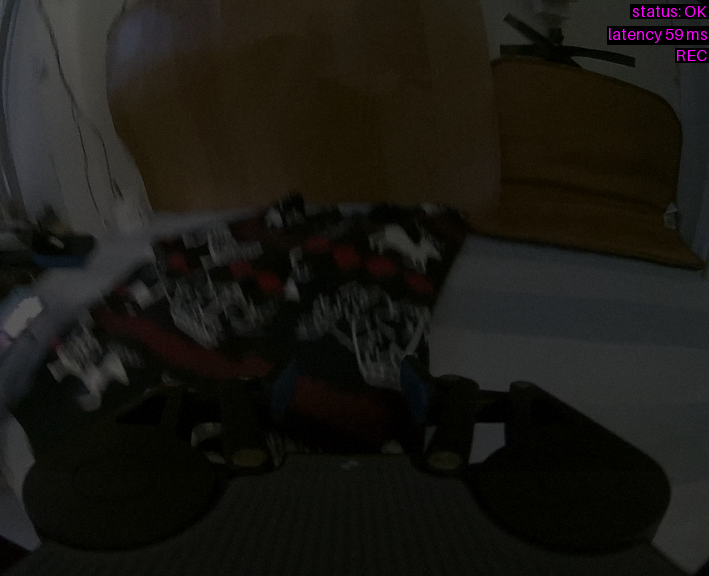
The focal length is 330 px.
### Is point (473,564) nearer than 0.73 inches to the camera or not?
No.

